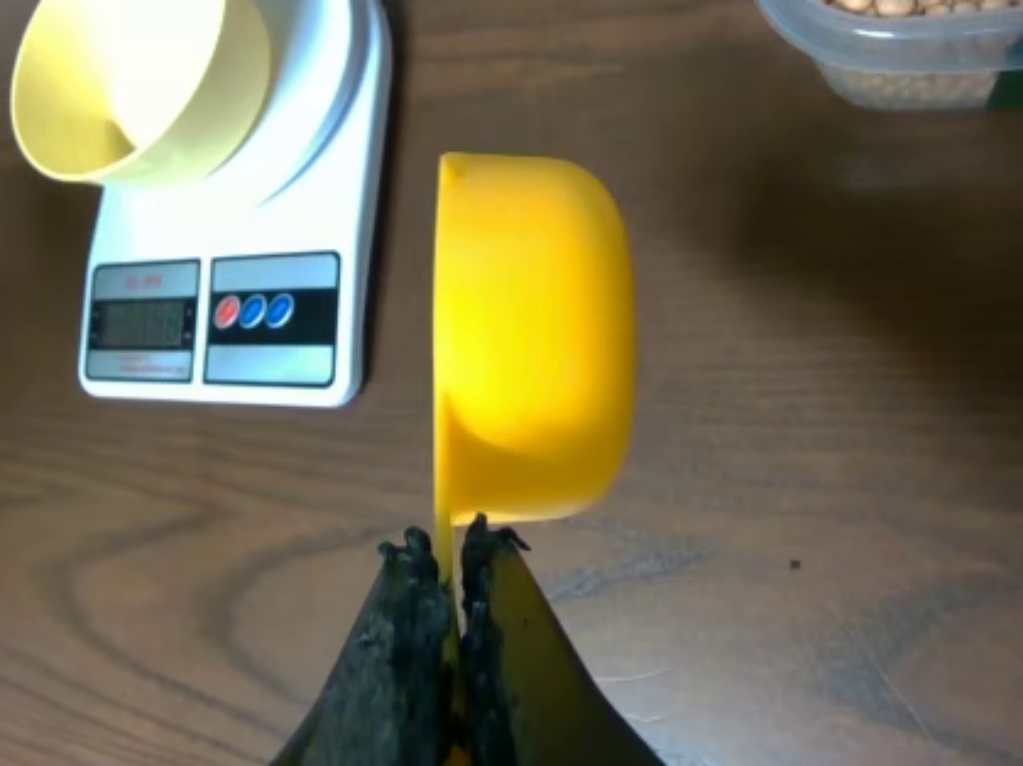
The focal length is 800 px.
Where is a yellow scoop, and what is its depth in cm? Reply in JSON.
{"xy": [537, 297], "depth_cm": 9.9}
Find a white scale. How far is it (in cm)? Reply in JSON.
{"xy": [231, 253], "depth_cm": 34.7}
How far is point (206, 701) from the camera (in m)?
0.322
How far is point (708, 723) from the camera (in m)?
0.243
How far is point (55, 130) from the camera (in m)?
0.343
